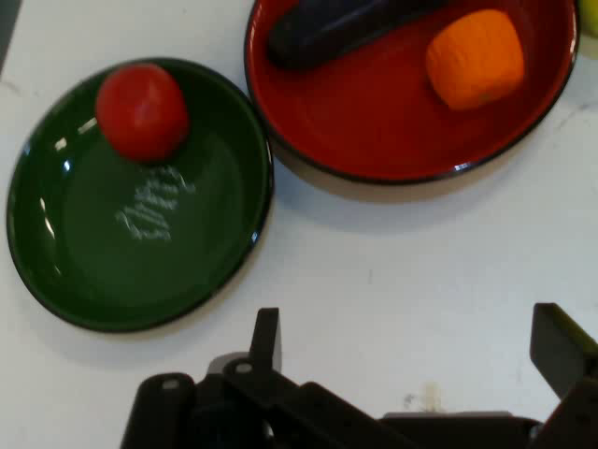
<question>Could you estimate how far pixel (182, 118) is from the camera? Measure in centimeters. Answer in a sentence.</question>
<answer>Along the camera's viewing axis, pixel (182, 118) is 45.3 cm out.</answer>
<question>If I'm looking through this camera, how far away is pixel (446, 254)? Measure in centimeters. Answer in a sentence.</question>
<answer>In this image, the depth of pixel (446, 254) is roughly 40.2 cm.</answer>
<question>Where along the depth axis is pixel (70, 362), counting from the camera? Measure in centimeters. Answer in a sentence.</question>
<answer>From where the picture was taken, pixel (70, 362) is about 44.3 cm away.</answer>
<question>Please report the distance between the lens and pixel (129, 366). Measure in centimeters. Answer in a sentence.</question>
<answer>The estimated depth of pixel (129, 366) from the camera is 43.1 cm.</answer>
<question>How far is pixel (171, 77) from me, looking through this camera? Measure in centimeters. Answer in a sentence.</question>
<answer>From the viewpoint of this photo, pixel (171, 77) is 46.1 cm away.</answer>
